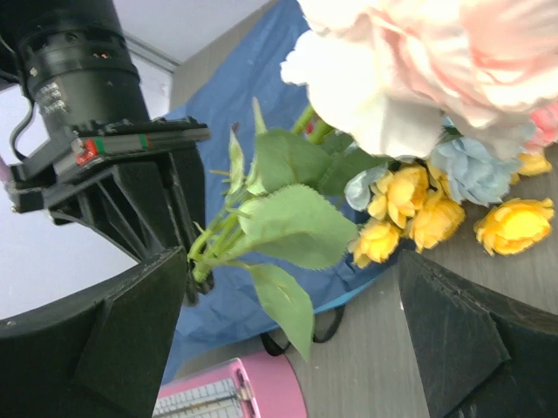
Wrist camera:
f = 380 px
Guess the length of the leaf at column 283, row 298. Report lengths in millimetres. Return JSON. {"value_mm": 37}
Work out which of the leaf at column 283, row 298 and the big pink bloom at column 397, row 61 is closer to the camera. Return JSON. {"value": "big pink bloom"}
